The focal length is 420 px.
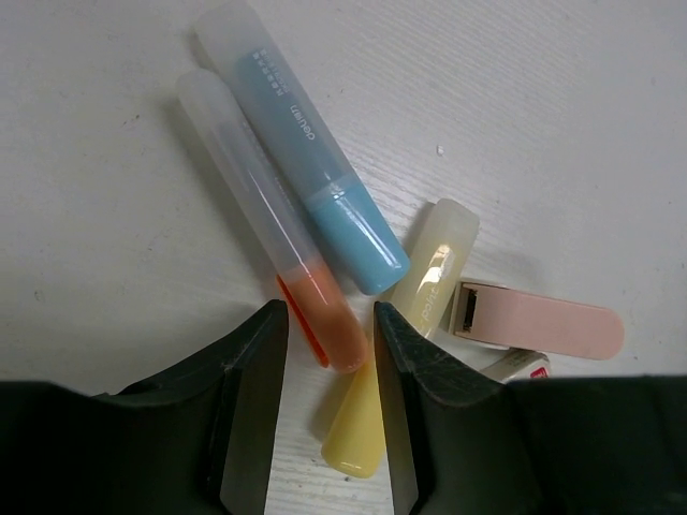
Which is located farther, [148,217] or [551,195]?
[551,195]

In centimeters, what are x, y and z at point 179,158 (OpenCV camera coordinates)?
(-6.0, -3.8, 15.2)

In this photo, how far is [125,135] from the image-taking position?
14.6cm

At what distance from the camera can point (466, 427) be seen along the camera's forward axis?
1.83 inches

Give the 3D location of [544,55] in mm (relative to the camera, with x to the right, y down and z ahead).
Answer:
(99, -104, 208)

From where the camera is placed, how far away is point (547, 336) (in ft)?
0.544

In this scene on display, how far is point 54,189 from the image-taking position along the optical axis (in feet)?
0.455

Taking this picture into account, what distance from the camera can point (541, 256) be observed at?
0.682 ft

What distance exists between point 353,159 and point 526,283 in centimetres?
10.5

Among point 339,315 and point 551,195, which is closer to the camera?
point 339,315

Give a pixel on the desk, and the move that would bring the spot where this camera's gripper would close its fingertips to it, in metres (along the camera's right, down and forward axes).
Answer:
[536, 107], offset (0.100, -0.093, 0.056)

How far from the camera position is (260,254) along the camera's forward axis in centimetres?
16.2

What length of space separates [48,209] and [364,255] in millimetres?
109

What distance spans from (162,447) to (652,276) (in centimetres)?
26.8

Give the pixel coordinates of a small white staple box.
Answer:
(522, 368)

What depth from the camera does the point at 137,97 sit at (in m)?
0.147

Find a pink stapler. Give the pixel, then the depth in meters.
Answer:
(536,322), 0.166 meters

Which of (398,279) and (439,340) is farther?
(439,340)

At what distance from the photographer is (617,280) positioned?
22.6 centimetres

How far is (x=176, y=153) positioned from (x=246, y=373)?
0.321 feet
